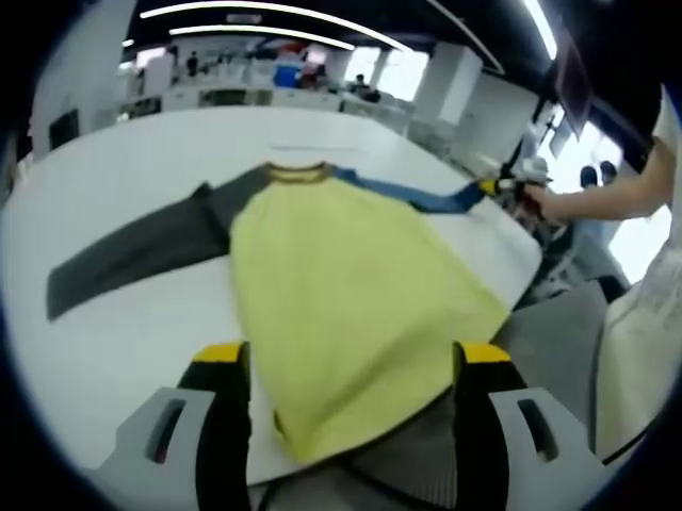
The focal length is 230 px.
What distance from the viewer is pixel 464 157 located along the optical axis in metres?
4.218

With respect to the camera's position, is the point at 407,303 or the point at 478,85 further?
the point at 478,85

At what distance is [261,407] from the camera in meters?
0.133

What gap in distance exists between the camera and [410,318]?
0.769 ft

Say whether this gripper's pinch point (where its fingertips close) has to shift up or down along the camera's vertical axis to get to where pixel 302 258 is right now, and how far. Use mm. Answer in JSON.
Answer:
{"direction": "up", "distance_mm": 40}

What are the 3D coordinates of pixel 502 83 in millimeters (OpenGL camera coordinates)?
(3266, 3546, -3017)

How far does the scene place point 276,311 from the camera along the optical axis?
196 mm

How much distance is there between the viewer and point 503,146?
11.396ft

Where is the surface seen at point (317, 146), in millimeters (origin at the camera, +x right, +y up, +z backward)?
(-89, 279, -569)

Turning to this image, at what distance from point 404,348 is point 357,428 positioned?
0.304 feet

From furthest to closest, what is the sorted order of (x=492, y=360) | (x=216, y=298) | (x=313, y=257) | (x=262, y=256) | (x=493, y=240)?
1. (x=493, y=240)
2. (x=313, y=257)
3. (x=262, y=256)
4. (x=216, y=298)
5. (x=492, y=360)

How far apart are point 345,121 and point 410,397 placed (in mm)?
1050

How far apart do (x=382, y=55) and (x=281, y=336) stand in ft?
20.809

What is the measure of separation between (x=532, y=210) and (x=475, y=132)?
4.788 metres

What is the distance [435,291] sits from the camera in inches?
10.98

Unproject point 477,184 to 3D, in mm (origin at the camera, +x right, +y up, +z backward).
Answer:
(324, 163, -494)

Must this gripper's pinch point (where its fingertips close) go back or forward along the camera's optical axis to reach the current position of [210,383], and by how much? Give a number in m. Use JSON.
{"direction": "back", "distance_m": 0.057}

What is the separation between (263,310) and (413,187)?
0.440m

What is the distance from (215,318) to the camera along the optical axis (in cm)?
17.4

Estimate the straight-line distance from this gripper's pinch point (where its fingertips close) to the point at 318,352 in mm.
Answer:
70

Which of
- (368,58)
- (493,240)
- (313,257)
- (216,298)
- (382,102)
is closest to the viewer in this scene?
(216,298)

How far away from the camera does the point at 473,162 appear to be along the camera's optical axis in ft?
13.377

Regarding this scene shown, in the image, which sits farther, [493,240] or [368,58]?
[368,58]

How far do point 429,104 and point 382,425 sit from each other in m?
4.743

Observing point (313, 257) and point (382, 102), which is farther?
point (382, 102)

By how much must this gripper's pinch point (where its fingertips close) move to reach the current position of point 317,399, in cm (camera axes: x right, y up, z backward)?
(-2.3, -6.6, -2.1)

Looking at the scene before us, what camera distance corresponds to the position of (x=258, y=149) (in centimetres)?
46.1
